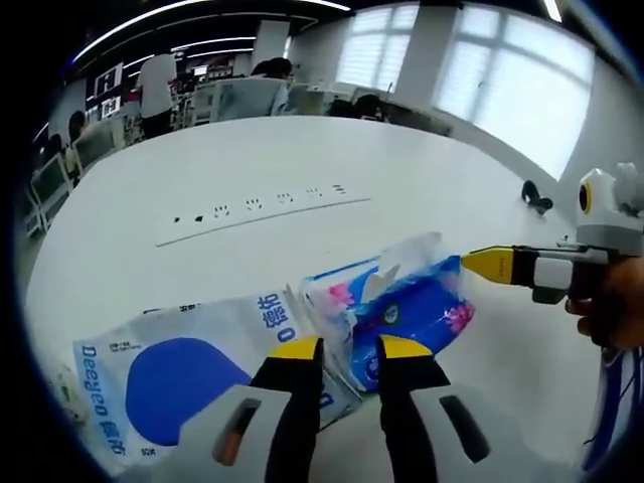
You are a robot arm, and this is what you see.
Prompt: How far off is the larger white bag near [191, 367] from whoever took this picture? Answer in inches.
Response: About 4 in.

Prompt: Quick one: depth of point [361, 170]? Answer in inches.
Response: About 15 in.

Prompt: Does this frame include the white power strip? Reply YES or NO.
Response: YES.

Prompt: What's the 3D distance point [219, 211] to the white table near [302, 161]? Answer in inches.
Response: About 8 in.

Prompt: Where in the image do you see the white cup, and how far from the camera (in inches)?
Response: I can't answer that: there isn't a white cup in the photo.

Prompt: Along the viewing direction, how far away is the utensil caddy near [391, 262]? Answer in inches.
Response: There isn't a utensil caddy in this view.

